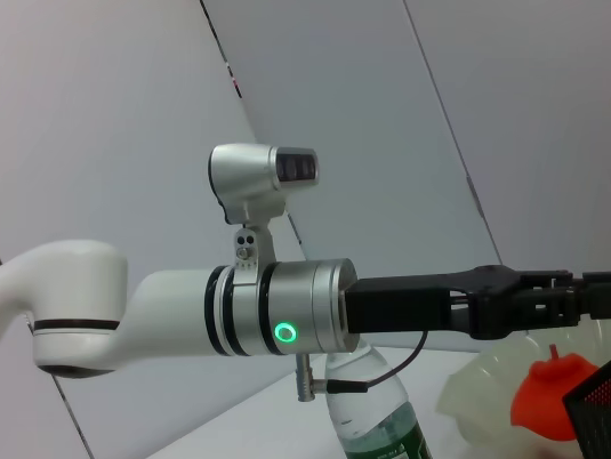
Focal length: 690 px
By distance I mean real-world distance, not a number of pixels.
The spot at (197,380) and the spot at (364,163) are 40.0cm apart.
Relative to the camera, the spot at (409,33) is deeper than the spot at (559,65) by 13.1cm.
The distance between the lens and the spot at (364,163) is 86.8cm.
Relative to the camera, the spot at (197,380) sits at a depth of 99.5cm.
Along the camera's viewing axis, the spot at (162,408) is 97.1cm out.
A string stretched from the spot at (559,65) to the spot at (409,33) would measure 18.1cm.
